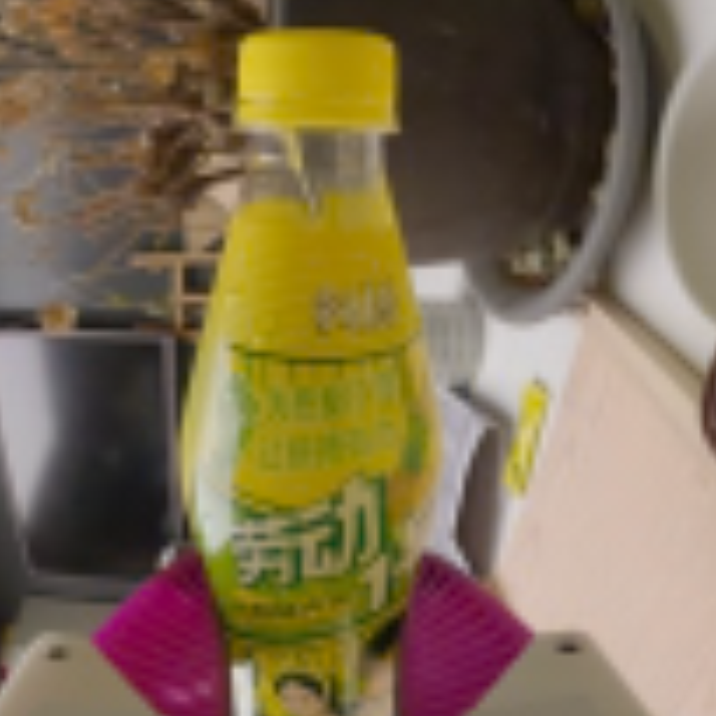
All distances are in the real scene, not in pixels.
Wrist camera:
The point at column 207, row 277 is how far from the point at column 122, row 354?
Answer:
0.50 meters.
Depth estimate for the point at column 66, row 249, please.
Answer:
2.34 meters.
What distance separates the point at column 473, row 193 from the camera?
Answer:
0.32 meters.
Need depth of the point at column 122, row 340 from the camera.
Answer:
2.49 meters.
How far away does the point at column 122, row 354 sit from the point where this was shot?
Answer:
2.51 meters.
